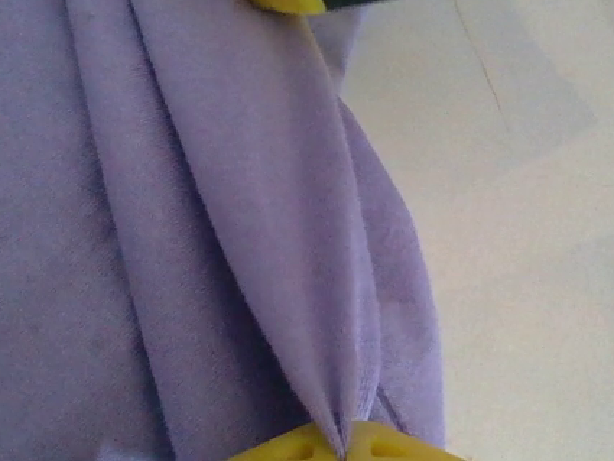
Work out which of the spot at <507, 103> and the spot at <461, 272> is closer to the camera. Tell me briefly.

The spot at <461, 272> is closer to the camera.

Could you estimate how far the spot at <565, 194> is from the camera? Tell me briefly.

Close to 8.9in.

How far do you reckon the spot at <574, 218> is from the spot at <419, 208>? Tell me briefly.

That's roughly 3.6in.

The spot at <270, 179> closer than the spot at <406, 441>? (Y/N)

N.

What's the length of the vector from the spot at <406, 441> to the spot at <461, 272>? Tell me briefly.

roughly 3.8in

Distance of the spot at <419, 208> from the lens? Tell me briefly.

Somewhere near 6.7in.

